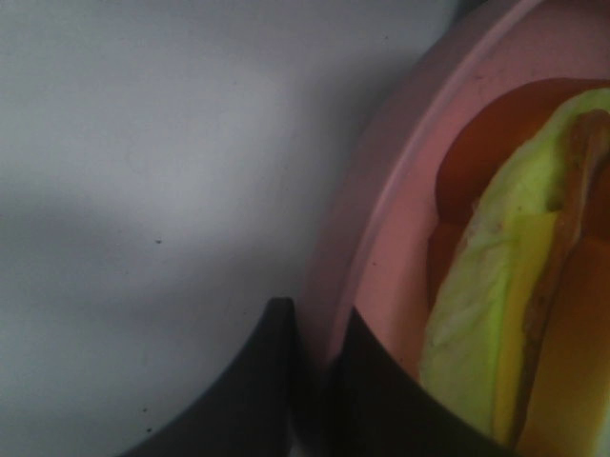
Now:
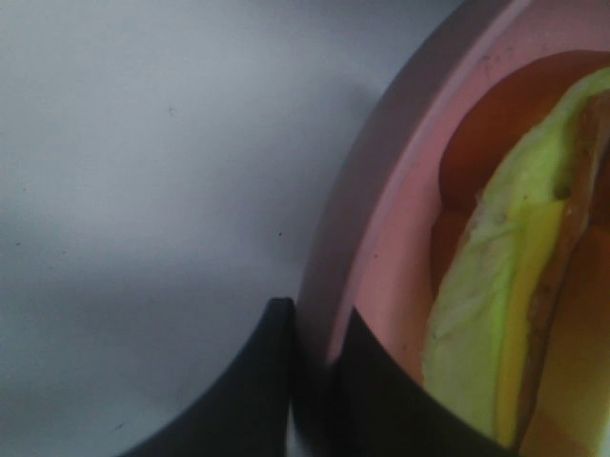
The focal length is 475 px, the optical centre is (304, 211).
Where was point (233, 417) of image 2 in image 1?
on the gripper
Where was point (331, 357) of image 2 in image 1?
on the gripper
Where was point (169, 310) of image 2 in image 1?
out of view
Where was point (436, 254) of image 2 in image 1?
moved
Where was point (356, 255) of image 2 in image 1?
moved
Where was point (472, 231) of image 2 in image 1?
moved
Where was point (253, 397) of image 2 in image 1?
on the gripper
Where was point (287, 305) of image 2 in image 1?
on the gripper
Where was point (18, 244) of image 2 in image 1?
out of view
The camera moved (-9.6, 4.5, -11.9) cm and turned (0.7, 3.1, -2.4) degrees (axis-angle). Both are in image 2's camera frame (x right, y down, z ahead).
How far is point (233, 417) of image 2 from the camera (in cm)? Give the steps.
In image 1: it moves with the camera, so can't triangulate
Depth ≈ 6.9 cm
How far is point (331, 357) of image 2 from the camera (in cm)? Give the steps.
In image 1: it moves with the camera, so can't triangulate
Depth ≈ 9.0 cm
